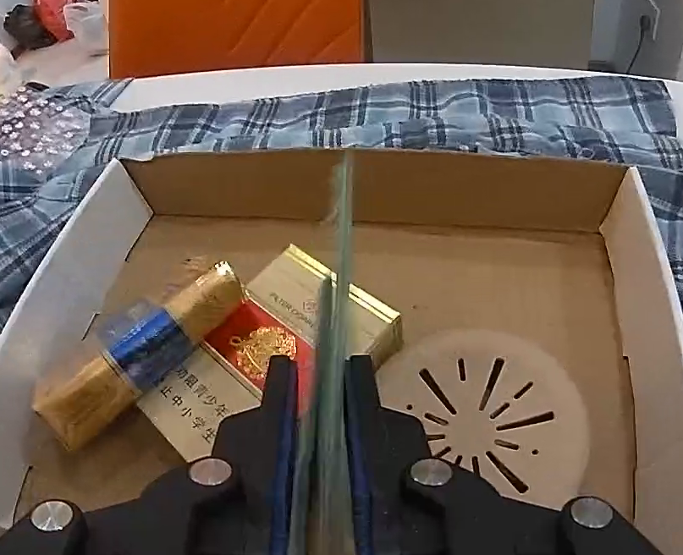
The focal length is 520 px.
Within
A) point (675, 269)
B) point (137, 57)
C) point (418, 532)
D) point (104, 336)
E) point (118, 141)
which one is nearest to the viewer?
point (418, 532)

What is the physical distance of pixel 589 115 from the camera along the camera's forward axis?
10.65 inches

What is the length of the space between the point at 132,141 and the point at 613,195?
10.92 inches

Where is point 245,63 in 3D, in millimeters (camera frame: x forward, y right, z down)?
(537, -107, -238)

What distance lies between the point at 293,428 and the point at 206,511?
2.6 centimetres

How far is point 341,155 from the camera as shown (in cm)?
21.8

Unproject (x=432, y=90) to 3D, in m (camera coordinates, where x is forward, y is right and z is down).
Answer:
(0.300, 0.056, -0.113)

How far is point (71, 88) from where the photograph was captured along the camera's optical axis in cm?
36.1

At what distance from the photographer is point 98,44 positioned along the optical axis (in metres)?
2.06

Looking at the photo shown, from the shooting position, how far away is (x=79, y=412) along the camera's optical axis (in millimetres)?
154

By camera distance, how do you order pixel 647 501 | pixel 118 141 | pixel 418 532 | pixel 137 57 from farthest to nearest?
1. pixel 137 57
2. pixel 118 141
3. pixel 647 501
4. pixel 418 532

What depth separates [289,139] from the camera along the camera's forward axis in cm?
28.6

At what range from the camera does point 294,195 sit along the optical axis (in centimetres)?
23.7

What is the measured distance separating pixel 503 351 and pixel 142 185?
0.19 meters

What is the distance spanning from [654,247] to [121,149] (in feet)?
0.98

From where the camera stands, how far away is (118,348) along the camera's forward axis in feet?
0.53

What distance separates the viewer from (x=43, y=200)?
0.29 meters

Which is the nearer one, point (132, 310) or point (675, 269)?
point (132, 310)

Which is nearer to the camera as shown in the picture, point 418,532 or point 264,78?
point 418,532

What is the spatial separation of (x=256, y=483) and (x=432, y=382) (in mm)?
103

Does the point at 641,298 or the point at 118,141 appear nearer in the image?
the point at 641,298

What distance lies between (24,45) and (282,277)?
3.06 meters

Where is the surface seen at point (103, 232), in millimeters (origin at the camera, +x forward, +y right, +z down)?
(230, -113, -20)
